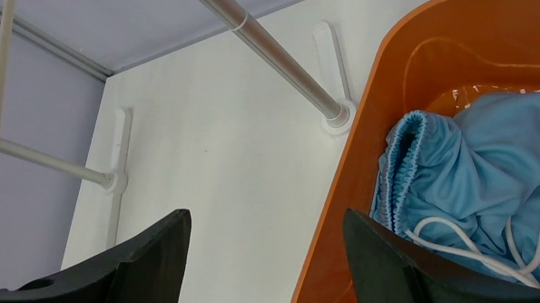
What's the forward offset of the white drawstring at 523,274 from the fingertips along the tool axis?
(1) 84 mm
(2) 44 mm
2

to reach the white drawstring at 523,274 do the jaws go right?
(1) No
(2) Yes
2

